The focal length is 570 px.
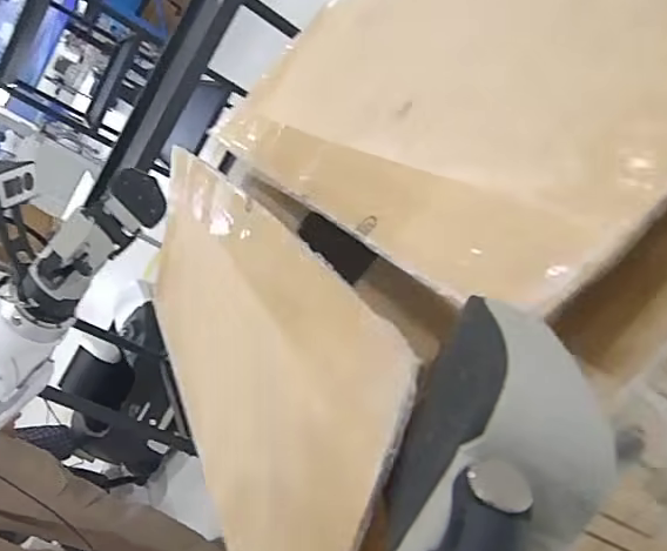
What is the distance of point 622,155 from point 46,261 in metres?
0.449

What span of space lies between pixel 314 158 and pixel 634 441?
16.6 centimetres

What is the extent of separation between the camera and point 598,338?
145 mm

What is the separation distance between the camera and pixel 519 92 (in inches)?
7.38

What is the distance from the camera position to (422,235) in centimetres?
17.5

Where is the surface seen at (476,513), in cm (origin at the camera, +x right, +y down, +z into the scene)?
(1.7, 3.1, 7.7)

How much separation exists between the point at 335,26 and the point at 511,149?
221 mm

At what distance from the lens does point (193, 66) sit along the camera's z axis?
29.74 inches

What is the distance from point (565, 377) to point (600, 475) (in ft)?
0.044

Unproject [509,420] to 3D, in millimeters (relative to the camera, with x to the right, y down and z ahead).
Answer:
(23, 20, 85)

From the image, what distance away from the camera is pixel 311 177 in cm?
24.8

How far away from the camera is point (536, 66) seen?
0.625 ft

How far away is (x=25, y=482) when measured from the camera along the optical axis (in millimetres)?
916

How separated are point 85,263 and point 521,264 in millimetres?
408

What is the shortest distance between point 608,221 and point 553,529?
7.9 centimetres

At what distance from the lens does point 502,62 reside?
203 millimetres

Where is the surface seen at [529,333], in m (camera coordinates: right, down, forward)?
(0.030, 0.010, 0.097)

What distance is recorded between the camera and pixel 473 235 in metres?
0.160
